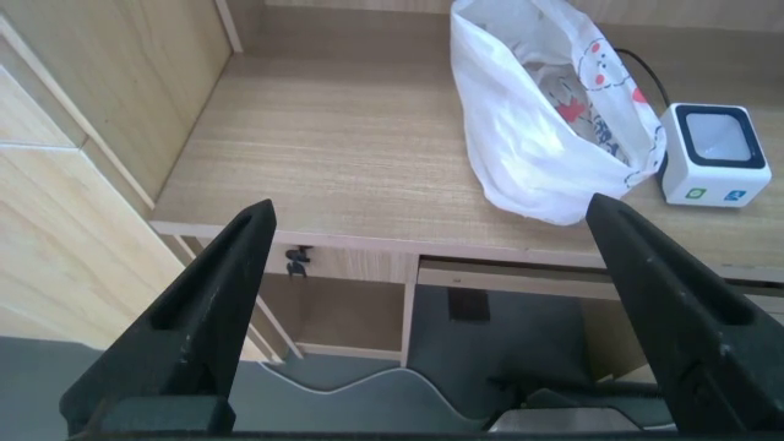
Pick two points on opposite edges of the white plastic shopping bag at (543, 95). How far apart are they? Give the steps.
Physical size ~ 20.3 cm
Edges: (467, 145), (613, 50)
Size in the image = sqrt((613 - 467)**2 + (145 - 50)**2) = 174 px
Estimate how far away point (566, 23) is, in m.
0.531
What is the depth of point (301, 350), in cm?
104.6
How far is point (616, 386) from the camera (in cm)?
103.2
